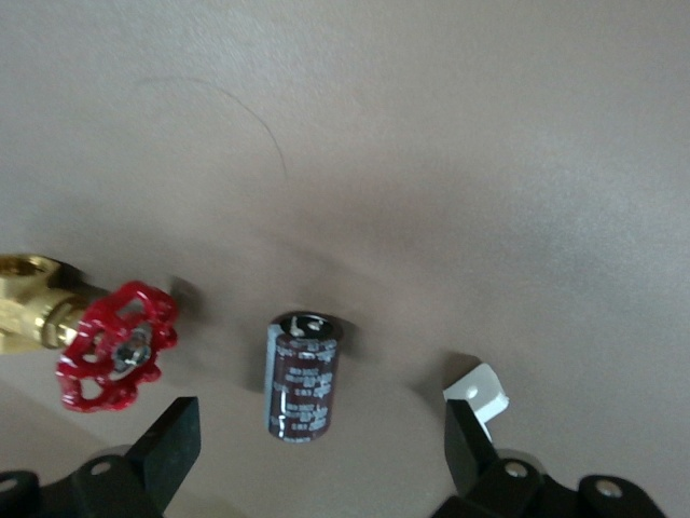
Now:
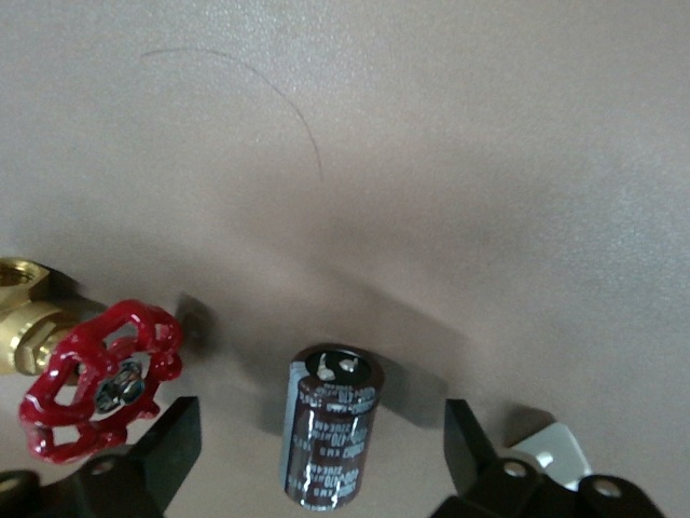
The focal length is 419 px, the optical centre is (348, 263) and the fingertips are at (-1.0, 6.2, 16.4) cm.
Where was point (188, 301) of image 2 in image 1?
[180, 283]
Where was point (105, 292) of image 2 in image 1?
[108, 280]
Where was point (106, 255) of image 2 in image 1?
[108, 248]
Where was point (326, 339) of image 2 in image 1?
[295, 306]
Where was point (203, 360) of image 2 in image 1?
[194, 332]
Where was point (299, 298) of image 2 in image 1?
[272, 275]
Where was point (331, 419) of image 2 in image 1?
[302, 365]
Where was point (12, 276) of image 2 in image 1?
[28, 269]
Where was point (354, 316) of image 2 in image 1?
[317, 287]
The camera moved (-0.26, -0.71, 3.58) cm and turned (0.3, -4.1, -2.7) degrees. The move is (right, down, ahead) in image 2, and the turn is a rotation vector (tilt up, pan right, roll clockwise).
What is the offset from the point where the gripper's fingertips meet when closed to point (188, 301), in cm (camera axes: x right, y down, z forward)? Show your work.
In image 1: (180, 283)
Lens distortion: small
With the camera's turn undone = (180, 283) rotated by (-0.3, 4.1, 2.7) degrees = (213, 278)
Shift in x = 213 − 188 = 25 px
Pixels from centre = 213 − 348 = -135 px
Depth = (focal length × move right − pixels from centre × move ahead) ÷ shift = (419 × (-0.26) − (-135) × 3.58) ÷ 25 = (-108.94 − (-483.3)) ÷ 25 = 374.36 ÷ 25 = 15.0 cm
Right of the camera = (x − centre x) × depth ÷ focal length = (188 − 348) × 15.0 ÷ 419 = -5.7 cm
Down from the camera = (y − centre y) × depth ÷ focal length = (301 − 263) × 15.0 ÷ 419 = 1.4 cm
Offset = (right, down, depth) − fingertips = (-5.7, 1.4, 15.0) − (-1.0, 6.2, 16.4) = (-4.7, -4.8, -1.4) cm
Between the fingers? no
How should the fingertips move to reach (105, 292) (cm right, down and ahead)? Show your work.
In image 1: (108, 280)
Lens distortion: small
With the camera's turn undone = (108, 280) rotated by (-0.3, 4.1, 2.7) degrees = (146, 271)
Shift in x = 146 − 105 = 41 px
Pixels from centre = 146 − 348 = -202 px
Depth = (focal length × move right − pixels from centre × move ahead) ÷ shift = (419 × (-0.26) − (-202) × 3.58) ÷ 41 = (-108.94 − (-723.16)) ÷ 41 = 614.22 ÷ 41 = 15.0 cm
Right of the camera = (x − centre x) × depth ÷ focal length = (105 − 348) × 15.0 ÷ 419 = -8.7 cm
Down from the camera = (y − centre y) × depth ÷ focal length = (292 − 263) × 15.0 ÷ 419 = 1.0 cm
Offset = (right, down, depth) − fingertips = (-8.7, 1.0, 15.0) − (-1.0, 6.2, 16.4) = (-7.7, -5.2, -1.4) cm
Between the fingers? no
